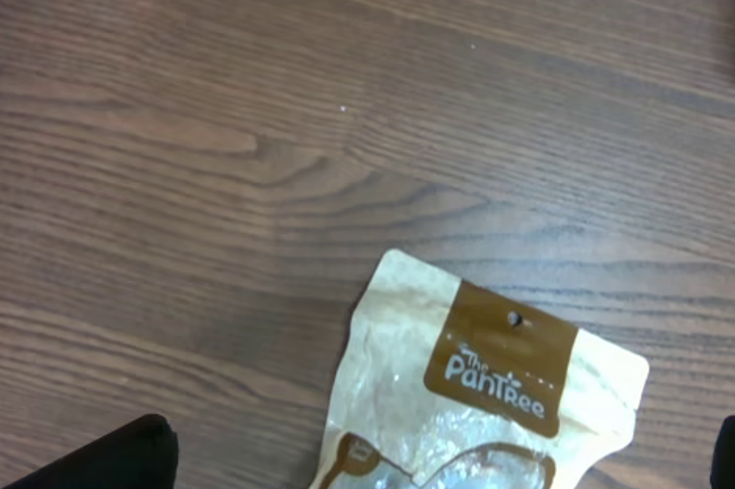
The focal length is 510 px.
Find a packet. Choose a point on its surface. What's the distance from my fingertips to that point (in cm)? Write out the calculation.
Where the fingertips would meet: at (433, 445), depth ≈ 9.5 cm
Packet: at (484, 405), depth ≈ 26.6 cm
Forward = object depth - fingertip depth = 26.6 - 9.5 = 17.1 cm
Right of the fingertips ≈ 2.5 cm
Down from the fingertips ≈ 3.9 cm
Distance = sqrt(forward^2 + right^2 + down^2) = sqrt(17.1^2 + 2.5^2 + 3.9^2) = 17.7 cm
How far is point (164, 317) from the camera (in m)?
0.276
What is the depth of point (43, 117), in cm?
28.2
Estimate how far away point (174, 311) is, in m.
0.276
